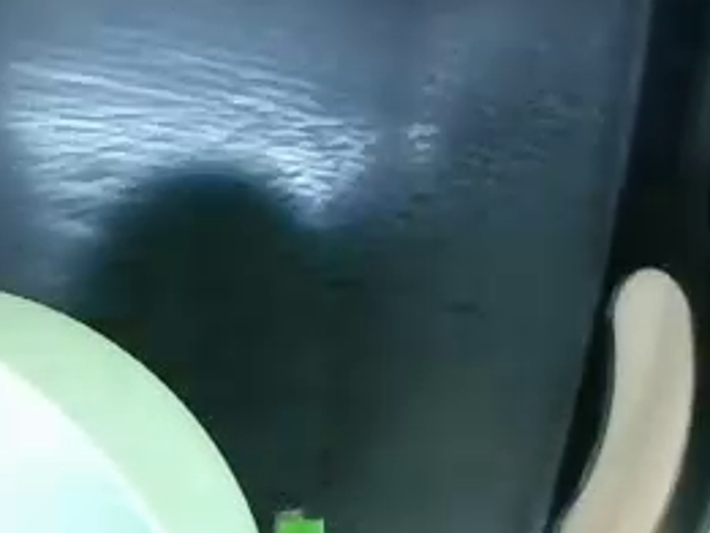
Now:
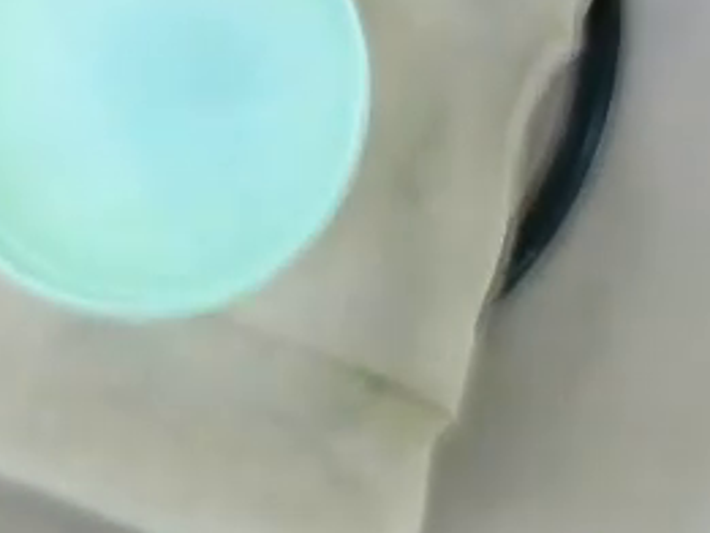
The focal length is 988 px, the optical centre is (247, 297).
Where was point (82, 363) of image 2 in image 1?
out of view
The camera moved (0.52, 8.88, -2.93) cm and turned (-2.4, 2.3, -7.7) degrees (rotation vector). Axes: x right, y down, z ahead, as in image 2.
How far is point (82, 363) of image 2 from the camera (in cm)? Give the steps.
In image 1: out of view, so can't triangulate
Depth by eye ≈ 29.9 cm
